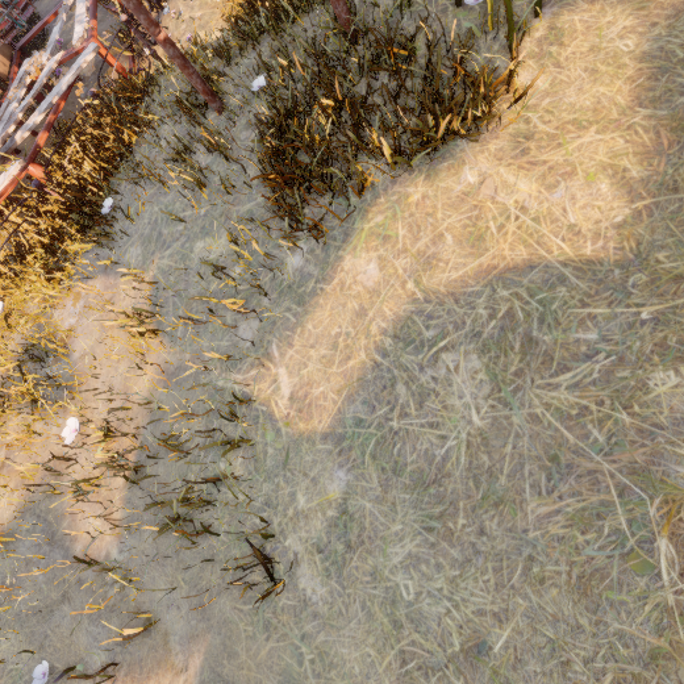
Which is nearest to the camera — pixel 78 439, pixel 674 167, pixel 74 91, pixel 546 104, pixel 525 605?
pixel 525 605

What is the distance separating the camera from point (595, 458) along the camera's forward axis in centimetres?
273

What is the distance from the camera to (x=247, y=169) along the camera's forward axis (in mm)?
5327

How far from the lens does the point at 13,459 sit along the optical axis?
6076 mm

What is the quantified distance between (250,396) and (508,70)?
4.03m

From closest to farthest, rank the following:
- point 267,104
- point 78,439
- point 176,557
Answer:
point 176,557 → point 267,104 → point 78,439

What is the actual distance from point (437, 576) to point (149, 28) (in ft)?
21.0

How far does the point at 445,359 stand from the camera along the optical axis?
3469 millimetres

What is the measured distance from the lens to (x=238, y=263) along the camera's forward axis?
4953 millimetres

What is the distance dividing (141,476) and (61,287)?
3091mm

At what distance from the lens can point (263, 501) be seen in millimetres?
3960

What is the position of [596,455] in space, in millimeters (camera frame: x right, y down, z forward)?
(1719, 766, 2730)

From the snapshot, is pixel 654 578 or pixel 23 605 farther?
pixel 23 605

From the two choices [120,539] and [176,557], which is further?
[120,539]

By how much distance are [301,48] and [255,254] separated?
2.72 m

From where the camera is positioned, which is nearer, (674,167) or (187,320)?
(674,167)

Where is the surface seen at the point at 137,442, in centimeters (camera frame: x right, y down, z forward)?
(-244, 121, 522)

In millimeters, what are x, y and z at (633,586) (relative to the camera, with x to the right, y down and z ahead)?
(1749, 1460, 2410)

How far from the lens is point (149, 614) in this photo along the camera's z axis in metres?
4.20

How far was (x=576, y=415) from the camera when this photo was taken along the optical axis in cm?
287

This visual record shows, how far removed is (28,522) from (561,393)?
610 centimetres

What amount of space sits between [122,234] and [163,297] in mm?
1643

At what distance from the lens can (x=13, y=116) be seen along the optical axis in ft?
28.7
